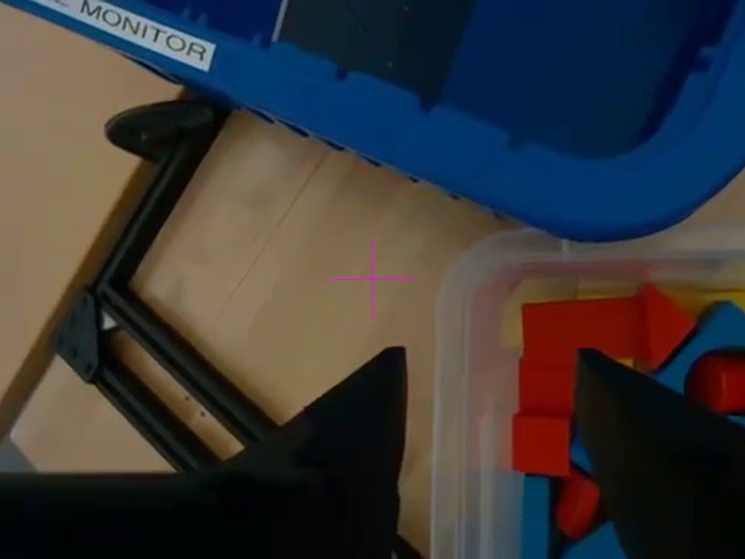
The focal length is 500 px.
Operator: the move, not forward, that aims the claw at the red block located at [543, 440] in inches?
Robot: right by 1.4 inches, down by 3.9 inches
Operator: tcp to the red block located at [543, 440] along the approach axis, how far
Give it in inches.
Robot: 4.1 inches
